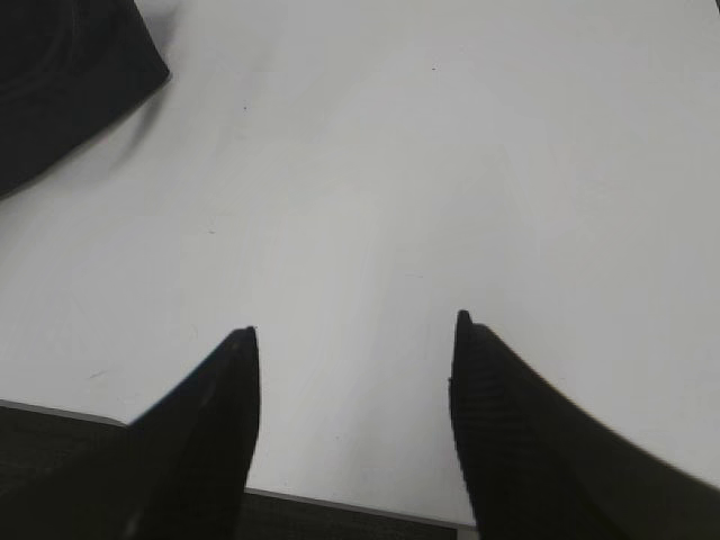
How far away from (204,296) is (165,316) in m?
0.028

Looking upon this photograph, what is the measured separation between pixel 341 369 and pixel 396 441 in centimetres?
5.6

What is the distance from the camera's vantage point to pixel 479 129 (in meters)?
0.476

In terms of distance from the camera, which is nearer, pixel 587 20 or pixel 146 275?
pixel 146 275

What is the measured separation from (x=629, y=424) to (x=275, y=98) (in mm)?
377

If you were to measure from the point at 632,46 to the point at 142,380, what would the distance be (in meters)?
0.522

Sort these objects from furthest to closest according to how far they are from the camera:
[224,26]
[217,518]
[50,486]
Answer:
1. [224,26]
2. [217,518]
3. [50,486]

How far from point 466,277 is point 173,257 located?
0.697 feet

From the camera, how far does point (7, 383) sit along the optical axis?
1.147 feet

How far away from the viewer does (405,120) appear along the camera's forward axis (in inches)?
19.01

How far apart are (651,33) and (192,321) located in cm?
51.0

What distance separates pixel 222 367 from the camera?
9.7 centimetres

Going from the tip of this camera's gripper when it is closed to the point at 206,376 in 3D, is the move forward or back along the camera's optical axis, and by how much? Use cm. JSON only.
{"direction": "back", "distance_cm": 2.7}

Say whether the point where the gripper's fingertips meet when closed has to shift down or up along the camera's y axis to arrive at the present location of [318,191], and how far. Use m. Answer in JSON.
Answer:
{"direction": "up", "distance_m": 0.071}

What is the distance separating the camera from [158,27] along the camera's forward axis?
0.555m

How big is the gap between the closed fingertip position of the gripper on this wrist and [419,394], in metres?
0.238

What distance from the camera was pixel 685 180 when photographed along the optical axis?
44.4 centimetres

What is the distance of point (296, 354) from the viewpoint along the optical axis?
0.361 meters

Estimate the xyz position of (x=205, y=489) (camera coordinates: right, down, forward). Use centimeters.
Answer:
(-2.3, 3.5, 8.1)

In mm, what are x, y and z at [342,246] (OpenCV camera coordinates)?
(-15, -2, 409)

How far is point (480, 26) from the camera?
0.557 m

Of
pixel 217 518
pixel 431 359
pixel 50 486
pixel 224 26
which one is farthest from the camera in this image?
pixel 224 26

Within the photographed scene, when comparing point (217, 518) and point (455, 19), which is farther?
point (455, 19)

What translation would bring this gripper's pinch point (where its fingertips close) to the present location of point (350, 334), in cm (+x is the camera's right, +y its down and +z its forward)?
(-0.7, 3.2, 24.8)

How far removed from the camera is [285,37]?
21.56 inches

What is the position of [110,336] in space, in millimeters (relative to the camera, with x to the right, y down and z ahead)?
(-167, 58, 368)

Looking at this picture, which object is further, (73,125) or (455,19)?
(455,19)
